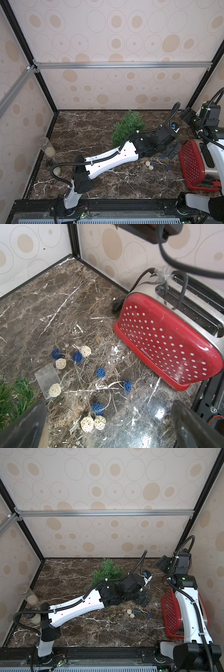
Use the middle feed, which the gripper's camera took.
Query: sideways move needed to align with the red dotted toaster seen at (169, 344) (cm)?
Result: 13.1 to the right
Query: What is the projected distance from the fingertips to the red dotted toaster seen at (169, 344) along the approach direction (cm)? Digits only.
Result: 17.1
